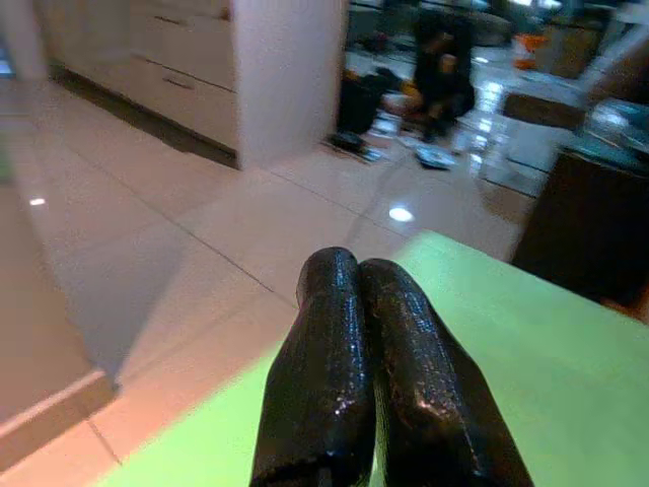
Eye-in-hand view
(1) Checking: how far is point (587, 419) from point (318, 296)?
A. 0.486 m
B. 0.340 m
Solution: B. 0.340 m
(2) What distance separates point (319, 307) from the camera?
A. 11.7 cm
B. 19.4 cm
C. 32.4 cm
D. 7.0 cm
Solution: D. 7.0 cm
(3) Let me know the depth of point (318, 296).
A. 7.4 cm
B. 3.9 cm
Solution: A. 7.4 cm
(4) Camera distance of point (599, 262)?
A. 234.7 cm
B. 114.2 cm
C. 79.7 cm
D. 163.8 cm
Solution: C. 79.7 cm
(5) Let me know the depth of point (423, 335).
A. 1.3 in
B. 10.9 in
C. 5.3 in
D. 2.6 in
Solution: D. 2.6 in
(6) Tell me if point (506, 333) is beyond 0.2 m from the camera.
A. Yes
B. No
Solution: A. Yes
